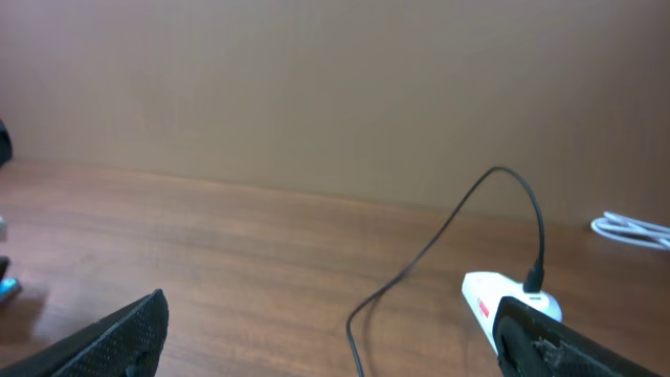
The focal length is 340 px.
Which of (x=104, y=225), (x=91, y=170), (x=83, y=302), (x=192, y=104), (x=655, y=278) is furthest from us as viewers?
(x=91, y=170)

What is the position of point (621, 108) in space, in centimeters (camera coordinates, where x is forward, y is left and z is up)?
(50.5, -43.5, 11.9)

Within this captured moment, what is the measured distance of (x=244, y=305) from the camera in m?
0.376

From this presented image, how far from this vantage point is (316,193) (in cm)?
67.2

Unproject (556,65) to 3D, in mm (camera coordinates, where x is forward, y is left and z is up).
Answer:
(502, -335, 182)

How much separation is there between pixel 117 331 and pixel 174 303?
34.3cm

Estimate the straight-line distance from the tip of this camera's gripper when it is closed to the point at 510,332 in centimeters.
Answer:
4.7

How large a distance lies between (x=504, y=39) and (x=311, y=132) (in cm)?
34.1

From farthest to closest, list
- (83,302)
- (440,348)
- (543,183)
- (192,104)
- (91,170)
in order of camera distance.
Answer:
(91,170)
(192,104)
(543,183)
(83,302)
(440,348)

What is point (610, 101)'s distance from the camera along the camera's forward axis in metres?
0.504

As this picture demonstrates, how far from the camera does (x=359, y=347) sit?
33.0cm

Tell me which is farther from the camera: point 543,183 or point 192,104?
point 192,104

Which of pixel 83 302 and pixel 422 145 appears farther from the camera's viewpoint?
pixel 422 145

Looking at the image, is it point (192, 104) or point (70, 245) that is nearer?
point (70, 245)

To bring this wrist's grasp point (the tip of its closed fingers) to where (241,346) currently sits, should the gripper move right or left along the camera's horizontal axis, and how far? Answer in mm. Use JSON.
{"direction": "left", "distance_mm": 87}

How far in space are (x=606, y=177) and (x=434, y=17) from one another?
1.242 ft

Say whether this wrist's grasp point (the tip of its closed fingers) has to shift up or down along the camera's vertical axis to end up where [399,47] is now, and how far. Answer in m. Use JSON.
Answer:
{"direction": "up", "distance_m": 0.258}

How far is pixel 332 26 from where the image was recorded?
0.550m

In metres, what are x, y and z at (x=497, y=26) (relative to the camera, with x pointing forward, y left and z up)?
(0.500, -0.246, 0.239)

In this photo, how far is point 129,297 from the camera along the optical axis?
0.380 m

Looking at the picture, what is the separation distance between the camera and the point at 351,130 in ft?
1.998

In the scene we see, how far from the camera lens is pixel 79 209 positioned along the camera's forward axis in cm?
57.0

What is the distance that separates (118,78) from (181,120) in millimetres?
152

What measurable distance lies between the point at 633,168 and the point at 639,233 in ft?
0.335

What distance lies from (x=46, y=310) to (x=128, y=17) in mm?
524

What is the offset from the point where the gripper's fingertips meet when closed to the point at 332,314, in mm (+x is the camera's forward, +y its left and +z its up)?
(274, -1, -103)

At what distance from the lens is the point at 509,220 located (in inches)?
23.19
